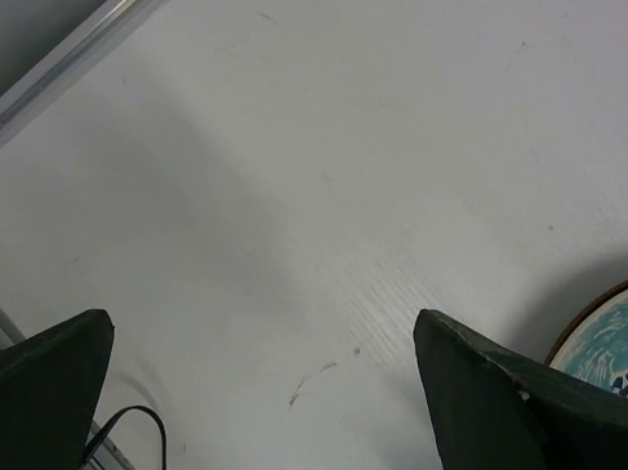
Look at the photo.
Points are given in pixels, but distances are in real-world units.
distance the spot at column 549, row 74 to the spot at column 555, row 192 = 3.1 in
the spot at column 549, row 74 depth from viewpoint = 13.8 in
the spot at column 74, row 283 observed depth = 13.0 in
